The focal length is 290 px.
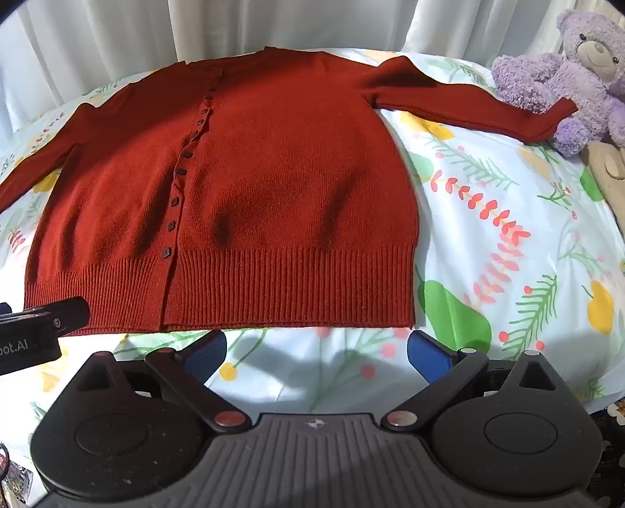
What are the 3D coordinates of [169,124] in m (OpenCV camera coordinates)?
(-0.208, -0.196, 0.341)

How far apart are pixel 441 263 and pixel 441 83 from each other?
35.7cm

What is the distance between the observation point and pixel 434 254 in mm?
247

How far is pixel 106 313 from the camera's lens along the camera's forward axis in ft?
0.709

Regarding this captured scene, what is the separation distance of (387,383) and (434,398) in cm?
14.9

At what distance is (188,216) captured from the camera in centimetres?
24.7

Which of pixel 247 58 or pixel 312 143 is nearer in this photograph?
pixel 312 143

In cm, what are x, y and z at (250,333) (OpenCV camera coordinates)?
(-5.1, 5.3, 21.7)

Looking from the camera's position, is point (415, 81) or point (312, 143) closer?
point (312, 143)

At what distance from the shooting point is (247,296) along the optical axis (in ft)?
0.746

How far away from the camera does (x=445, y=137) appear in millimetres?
326

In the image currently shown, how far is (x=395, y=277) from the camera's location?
0.229 meters

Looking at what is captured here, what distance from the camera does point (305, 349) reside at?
0.212 metres

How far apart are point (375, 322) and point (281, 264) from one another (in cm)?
8.9

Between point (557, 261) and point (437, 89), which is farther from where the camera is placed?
point (437, 89)

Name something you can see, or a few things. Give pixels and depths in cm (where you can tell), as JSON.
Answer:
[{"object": "purple teddy bear", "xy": [578, 74]}, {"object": "rust-red button cardigan", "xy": [242, 188], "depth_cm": 26.4}]

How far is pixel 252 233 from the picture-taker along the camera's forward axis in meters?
0.254

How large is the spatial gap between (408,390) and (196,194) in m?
0.254
